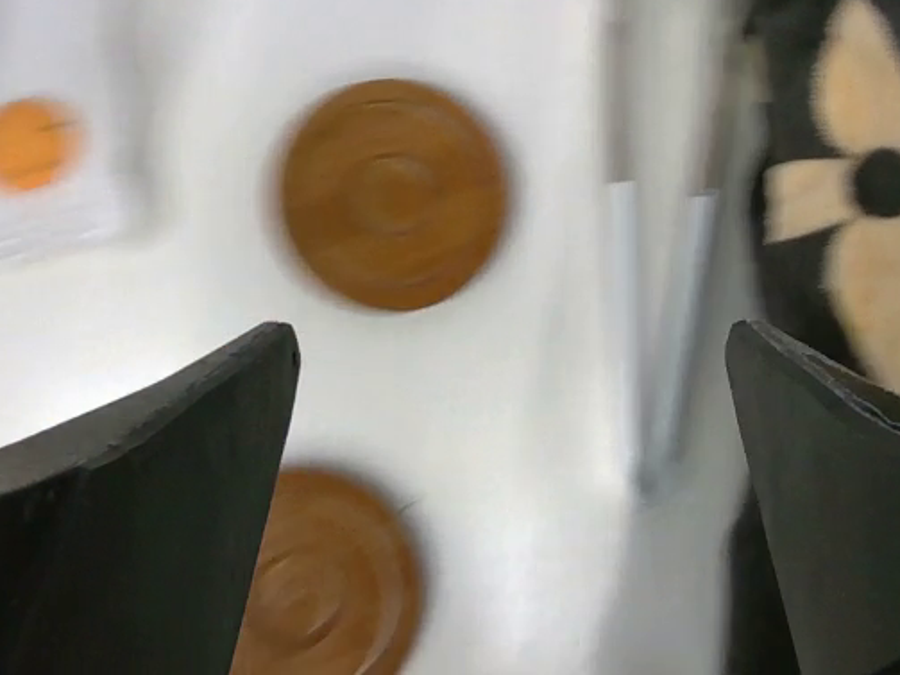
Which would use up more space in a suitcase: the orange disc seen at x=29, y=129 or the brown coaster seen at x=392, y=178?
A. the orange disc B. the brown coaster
B

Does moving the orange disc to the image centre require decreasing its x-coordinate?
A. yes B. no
B

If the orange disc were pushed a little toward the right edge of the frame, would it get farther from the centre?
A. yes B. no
B

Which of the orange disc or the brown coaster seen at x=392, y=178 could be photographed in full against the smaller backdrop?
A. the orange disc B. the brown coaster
A

